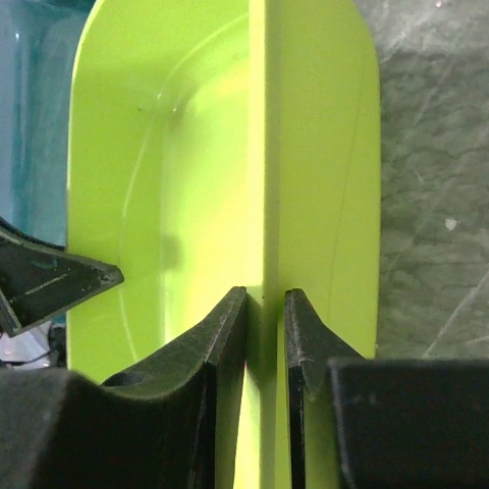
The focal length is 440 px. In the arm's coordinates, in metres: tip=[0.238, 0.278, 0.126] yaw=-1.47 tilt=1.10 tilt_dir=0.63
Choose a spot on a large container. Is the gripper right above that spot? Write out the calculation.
Large container: pixel (226, 162)
Spot straight below the gripper: (335, 290)
Offset right in the image ≈ -0.143 m
Offset up in the image ≈ 0.077 m
Image right, in the arm's axes = (cos(yaw), sin(yaw)) = (cos(-1.47), sin(-1.47)) = (0.101, -0.995)
Image up, in the arm's axes = (-sin(yaw), cos(yaw)) = (0.995, 0.101)
Move = offset right × image right + offset up × image up = -0.143 × (0.101, -0.995) + 0.077 × (0.995, 0.101) = (0.062, 0.150) m
Goal = tip + move = (0.238, 0.278) + (0.062, 0.150) = (0.300, 0.428) m
Length of the move = √(0.062² + 0.150²) = 0.162 m
Lined up (within 0.02 m)? 0.162 ≥ 0.02, so no
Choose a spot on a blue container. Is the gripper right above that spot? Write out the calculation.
Blue container: pixel (25, 31)
Spot straight below the gripper: (335, 290)
Offset right in the image ≈ -0.339 m
Offset up in the image ≈ 0.213 m
Image right, in the arm's axes = (cos(yaw), sin(yaw)) = (cos(-1.47), sin(-1.47)) = (0.101, -0.995)
Image up, in the arm's axes = (-sin(yaw), cos(yaw)) = (0.995, 0.101)
Move = offset right × image right + offset up × image up = -0.339 × (0.101, -0.995) + 0.213 × (0.995, 0.101) = (0.178, 0.359) m
Goal = tip + move = (0.238, 0.278) + (0.178, 0.359) = (0.416, 0.637) m
Length of the move = √(0.178² + 0.359²) = 0.401 m
Lined up (within 0.02 m)? 0.401 ≥ 0.02, so no
